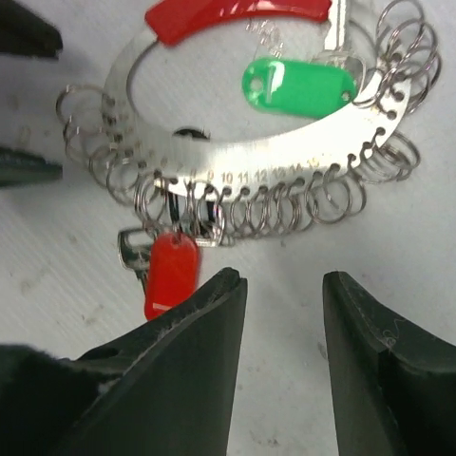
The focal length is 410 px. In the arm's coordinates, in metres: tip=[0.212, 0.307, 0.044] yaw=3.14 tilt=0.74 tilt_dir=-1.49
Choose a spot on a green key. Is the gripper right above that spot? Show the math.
Green key: pixel (294, 87)
Going straight down, the gripper lands at: (290, 254)
Gap right in the image ≈ 0.003 m
Gap up in the image ≈ 0.073 m
Image right, in the arm's axes = (cos(yaw), sin(yaw)) = (cos(3.14), sin(3.14)) = (-1.000, 0.002)
Image up, in the arm's axes = (-sin(yaw), cos(yaw)) = (-0.002, -1.000)
Move = gap right × image right + gap up × image up = 0.003 × (-1.000, 0.002) + 0.073 × (-0.002, -1.000) = (-0.003, -0.073) m
Target = tip + move = (0.212, 0.307) + (-0.003, -0.073) = (0.209, 0.234) m
Length of the move = √((-0.003)² + (-0.073)²) = 0.073 m
Lined up (within 0.02 m)? 0.073 ≥ 0.02, so no
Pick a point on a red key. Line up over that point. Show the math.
Red key: pixel (174, 251)
Going straight down, the gripper lands at: (290, 254)
Gap right in the image ≈ -0.053 m
Gap up in the image ≈ 0.001 m
Image right, in the arm's axes = (cos(yaw), sin(yaw)) = (cos(3.14), sin(3.14)) = (-1.000, 0.002)
Image up, in the arm's axes = (-sin(yaw), cos(yaw)) = (-0.002, -1.000)
Move = gap right × image right + gap up × image up = -0.053 × (-1.000, 0.002) + 0.001 × (-0.002, -1.000) = (0.053, -0.001) m
Target = tip + move = (0.212, 0.307) + (0.053, -0.001) = (0.265, 0.306) m
Length of the move = √(0.053² + (-0.001)²) = 0.053 m
Lined up already (within 0.02 m)? 0.053 ≥ 0.02, so no
